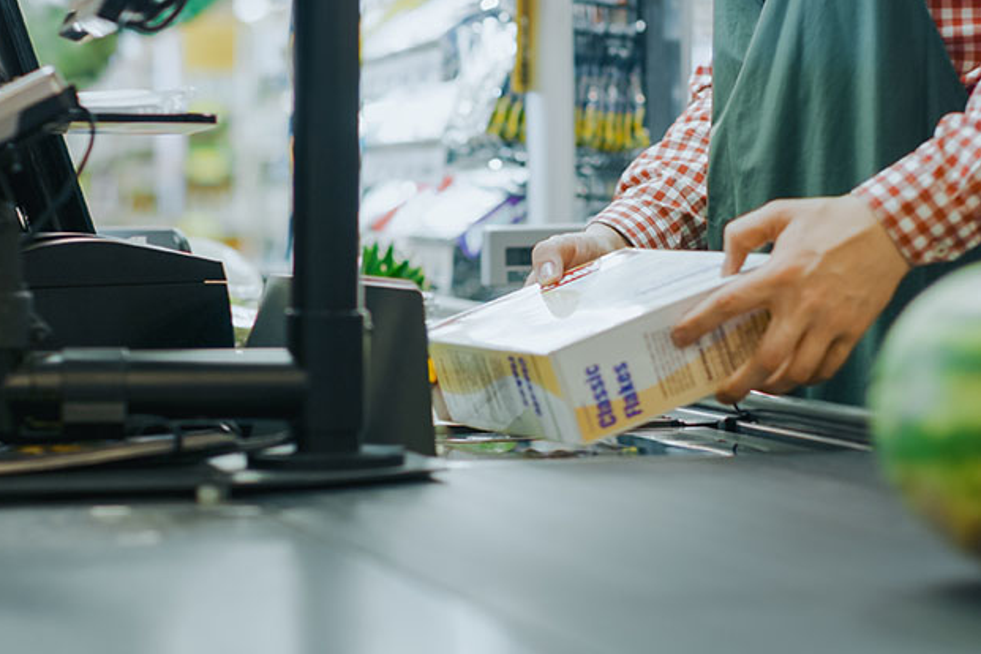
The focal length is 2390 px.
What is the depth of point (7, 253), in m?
1.778
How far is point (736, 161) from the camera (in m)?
2.436
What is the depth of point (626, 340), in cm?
190.9
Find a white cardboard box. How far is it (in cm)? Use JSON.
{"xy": [590, 349], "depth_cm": 190.6}
